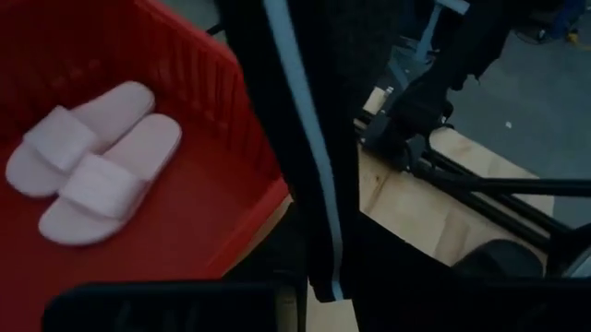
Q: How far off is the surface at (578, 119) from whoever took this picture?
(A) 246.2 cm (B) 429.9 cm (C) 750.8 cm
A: (A) 246.2 cm
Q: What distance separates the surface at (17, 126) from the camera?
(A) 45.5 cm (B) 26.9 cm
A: (A) 45.5 cm
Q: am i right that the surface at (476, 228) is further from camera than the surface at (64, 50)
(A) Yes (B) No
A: (A) Yes
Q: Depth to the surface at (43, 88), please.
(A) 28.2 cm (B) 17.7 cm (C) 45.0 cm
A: (C) 45.0 cm
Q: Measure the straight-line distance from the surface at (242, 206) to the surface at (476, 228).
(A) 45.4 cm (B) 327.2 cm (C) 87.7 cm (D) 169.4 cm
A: (A) 45.4 cm
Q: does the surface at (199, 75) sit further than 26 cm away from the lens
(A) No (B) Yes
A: (B) Yes
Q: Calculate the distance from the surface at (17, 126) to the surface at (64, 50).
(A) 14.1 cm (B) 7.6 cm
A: (A) 14.1 cm
